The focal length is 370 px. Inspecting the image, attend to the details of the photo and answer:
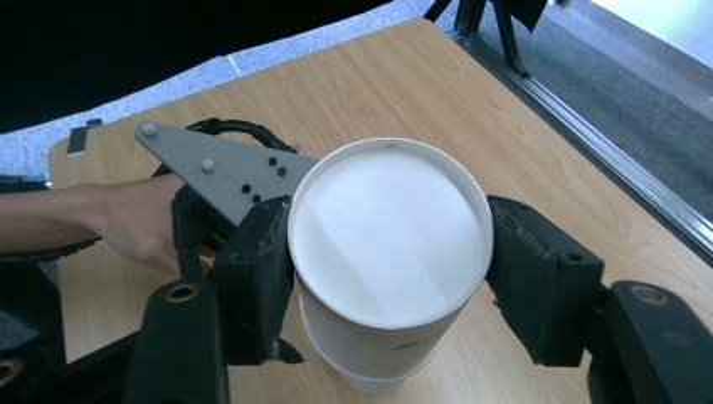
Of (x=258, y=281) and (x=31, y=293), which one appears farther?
(x=31, y=293)

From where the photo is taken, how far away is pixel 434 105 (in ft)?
1.631

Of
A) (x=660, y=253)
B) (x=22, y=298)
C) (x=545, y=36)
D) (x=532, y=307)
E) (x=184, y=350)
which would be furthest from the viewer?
(x=545, y=36)

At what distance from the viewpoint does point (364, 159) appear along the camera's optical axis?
0.100 meters

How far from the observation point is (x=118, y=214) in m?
0.244

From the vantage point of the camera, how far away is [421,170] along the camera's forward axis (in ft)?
0.324

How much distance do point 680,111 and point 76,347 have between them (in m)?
1.699

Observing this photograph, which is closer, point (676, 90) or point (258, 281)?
point (258, 281)

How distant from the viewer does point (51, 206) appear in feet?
0.814

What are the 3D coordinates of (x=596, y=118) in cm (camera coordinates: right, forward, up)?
(82.4, 123.6, 28.7)

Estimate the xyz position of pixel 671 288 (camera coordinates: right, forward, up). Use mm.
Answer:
(312, 356, -84)

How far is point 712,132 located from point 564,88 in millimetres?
466

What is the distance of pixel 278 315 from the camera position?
0.083 metres

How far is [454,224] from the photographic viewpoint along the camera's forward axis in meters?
0.091

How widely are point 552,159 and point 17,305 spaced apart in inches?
28.42

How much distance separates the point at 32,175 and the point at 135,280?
125.6cm

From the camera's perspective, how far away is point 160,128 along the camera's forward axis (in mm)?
153

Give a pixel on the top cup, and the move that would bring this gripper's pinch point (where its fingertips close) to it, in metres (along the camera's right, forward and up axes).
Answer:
(390, 244), offset (0.000, -0.024, -0.002)
